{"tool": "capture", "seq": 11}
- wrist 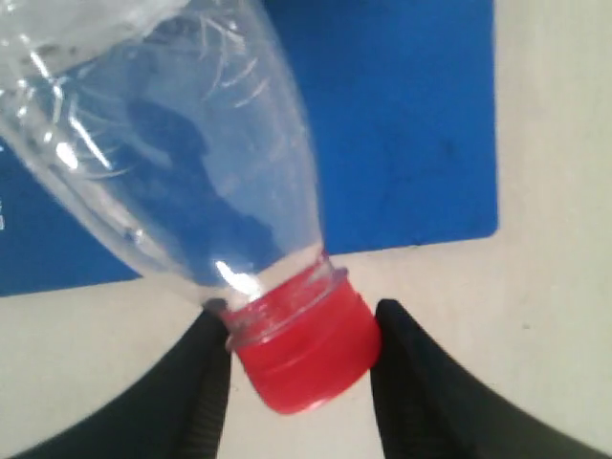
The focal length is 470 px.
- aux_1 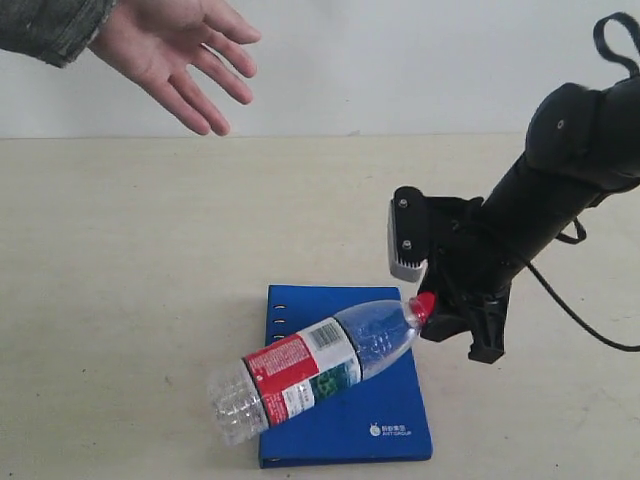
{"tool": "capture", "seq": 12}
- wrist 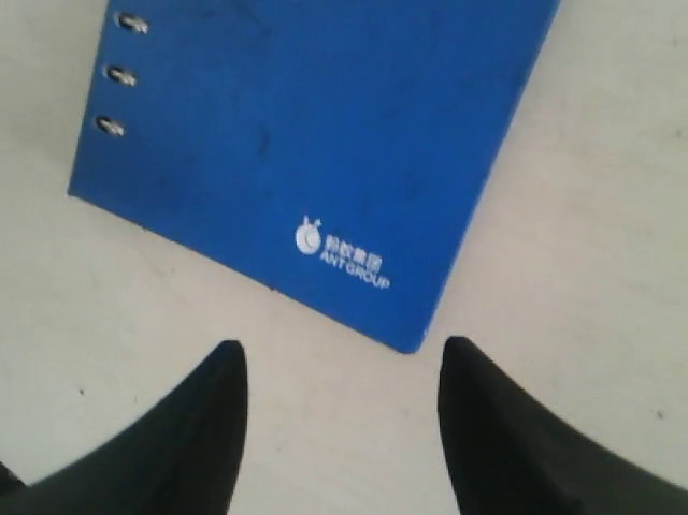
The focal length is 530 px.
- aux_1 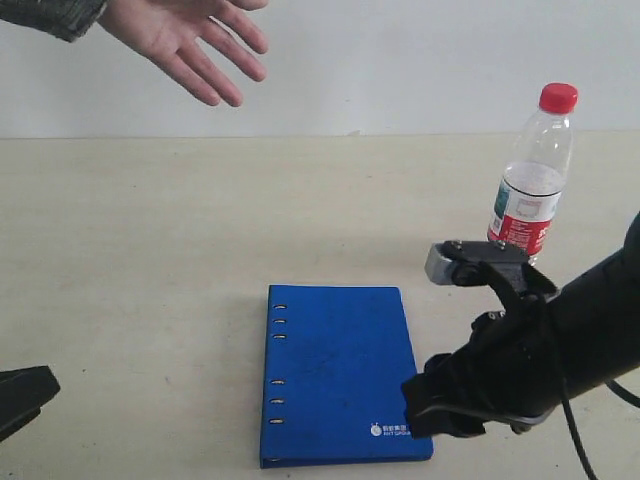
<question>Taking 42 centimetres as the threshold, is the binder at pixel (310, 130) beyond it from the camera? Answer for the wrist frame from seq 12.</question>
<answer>No</answer>
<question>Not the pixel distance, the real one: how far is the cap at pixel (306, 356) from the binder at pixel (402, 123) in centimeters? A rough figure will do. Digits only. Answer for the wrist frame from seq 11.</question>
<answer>10</answer>
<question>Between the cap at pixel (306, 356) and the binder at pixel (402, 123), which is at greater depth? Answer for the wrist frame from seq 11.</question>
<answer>binder</answer>
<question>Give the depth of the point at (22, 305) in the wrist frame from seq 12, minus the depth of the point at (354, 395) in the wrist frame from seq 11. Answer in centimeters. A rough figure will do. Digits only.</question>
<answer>9</answer>
